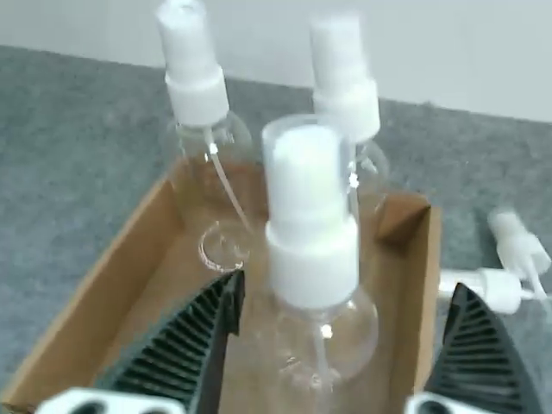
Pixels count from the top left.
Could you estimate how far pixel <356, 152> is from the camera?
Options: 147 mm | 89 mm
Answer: 147 mm
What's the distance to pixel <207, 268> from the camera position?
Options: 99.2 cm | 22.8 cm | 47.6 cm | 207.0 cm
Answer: 22.8 cm
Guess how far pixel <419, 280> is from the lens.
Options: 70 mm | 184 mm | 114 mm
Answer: 184 mm
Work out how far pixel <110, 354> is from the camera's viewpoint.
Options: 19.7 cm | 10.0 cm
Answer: 19.7 cm
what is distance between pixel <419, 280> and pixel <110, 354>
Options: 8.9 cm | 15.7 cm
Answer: 15.7 cm
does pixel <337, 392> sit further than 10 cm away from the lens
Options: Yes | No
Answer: Yes
